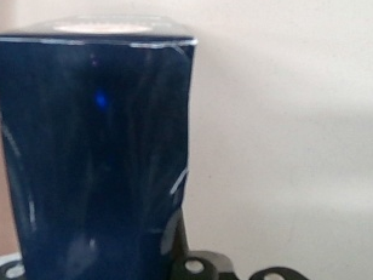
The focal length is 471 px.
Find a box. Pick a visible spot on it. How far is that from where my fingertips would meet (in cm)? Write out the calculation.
Where the fingertips would meet: at (111, 223), depth: about 16.3 cm
Box: at (95, 176), depth: about 8.8 cm
Forward = object depth - fingertip depth = 8.8 - 16.3 = -7.5 cm
Right of the fingertips: about 0.3 cm
Down from the fingertips: about -3.3 cm
Straight-line distance = sqrt(forward^2 + right^2 + down^2) = sqrt((-7.5)^2 + 0.3^2 + (-3.3)^2) = 8.2 cm
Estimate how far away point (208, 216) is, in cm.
22.5
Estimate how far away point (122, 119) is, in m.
0.086
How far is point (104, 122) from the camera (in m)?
0.086
